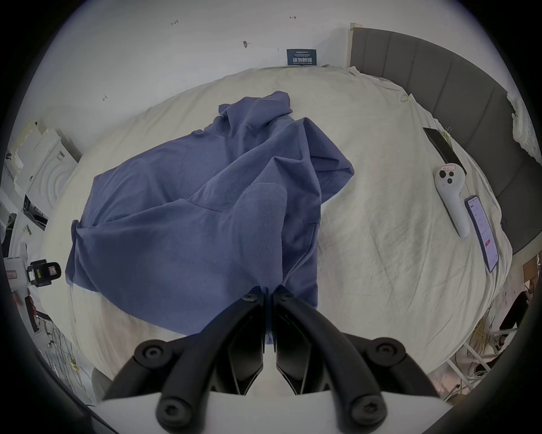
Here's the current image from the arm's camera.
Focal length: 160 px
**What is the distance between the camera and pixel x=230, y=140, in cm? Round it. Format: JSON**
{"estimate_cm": 25}

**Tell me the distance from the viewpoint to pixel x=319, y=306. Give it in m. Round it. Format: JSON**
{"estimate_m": 0.14}

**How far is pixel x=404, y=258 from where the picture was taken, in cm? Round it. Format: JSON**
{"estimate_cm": 15}

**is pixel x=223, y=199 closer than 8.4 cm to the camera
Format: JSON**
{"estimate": false}

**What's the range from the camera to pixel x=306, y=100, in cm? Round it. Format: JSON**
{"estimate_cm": 32}

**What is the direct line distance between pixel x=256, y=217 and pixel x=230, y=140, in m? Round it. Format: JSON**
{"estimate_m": 0.19}

